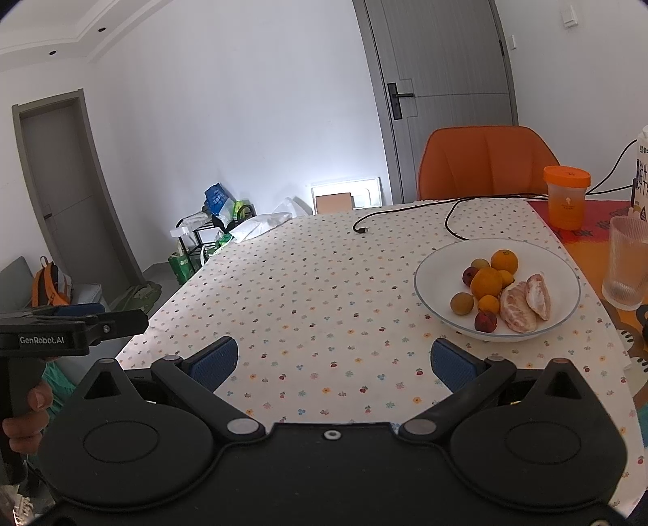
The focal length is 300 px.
Estimate the true distance between the dotted tablecloth near x=324, y=291 and the orange-lidded jar near x=566, y=196.
0.466 m
what depth is the white bowl near x=438, y=259 at
0.386 m
Please report the distance between the lens and the point at x=284, y=121.
1.800 m
Q: distance between the point at x=164, y=333 and the orange chair near x=486, y=162?
0.937 m
What's the extra depth of the orange chair near x=486, y=162 beyond the point at x=572, y=359?
0.582 m
Estimate how far from the lens the orange-lidded jar near x=566, y=196 is.
0.417 m
How far back from the lens is the point at x=546, y=68?
0.900 m
